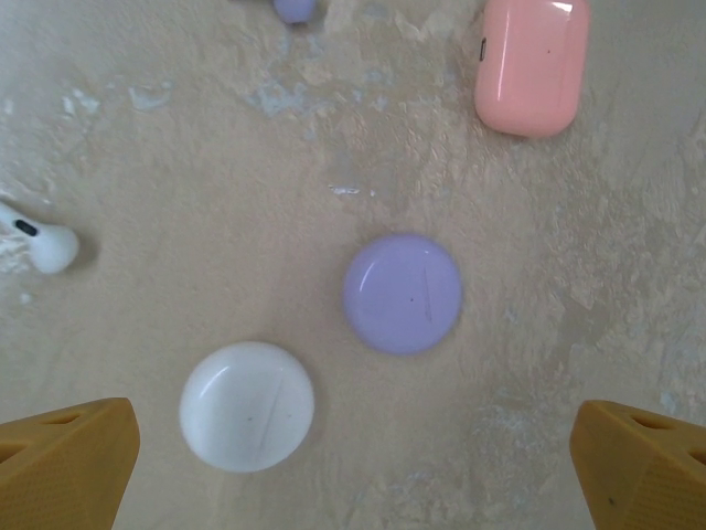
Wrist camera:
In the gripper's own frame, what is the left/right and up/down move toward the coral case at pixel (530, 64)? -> Right: 6.8 cm / up: 6.6 cm
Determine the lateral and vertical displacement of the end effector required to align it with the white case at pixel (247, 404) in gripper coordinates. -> Left: 3.8 cm / down: 4.4 cm
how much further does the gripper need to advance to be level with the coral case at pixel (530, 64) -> About 11.8 cm
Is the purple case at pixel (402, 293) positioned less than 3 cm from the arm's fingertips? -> No
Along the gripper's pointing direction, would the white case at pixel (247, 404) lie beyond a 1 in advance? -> Yes
